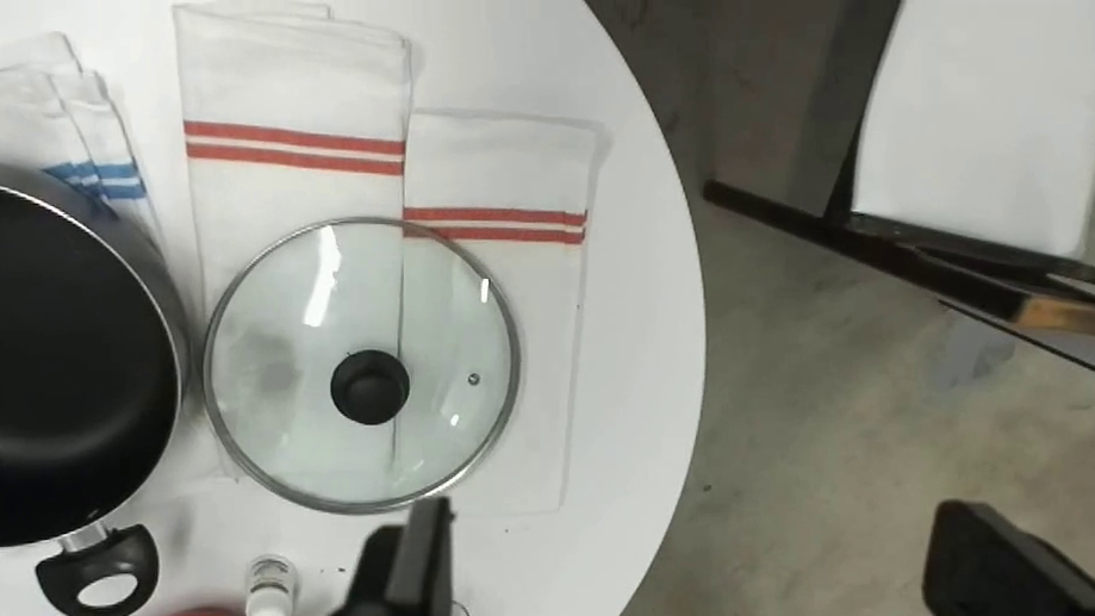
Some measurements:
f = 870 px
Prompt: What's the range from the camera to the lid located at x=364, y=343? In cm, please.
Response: Depth: 67.9 centimetres.

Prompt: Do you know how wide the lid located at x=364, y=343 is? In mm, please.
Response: roughly 242 millimetres

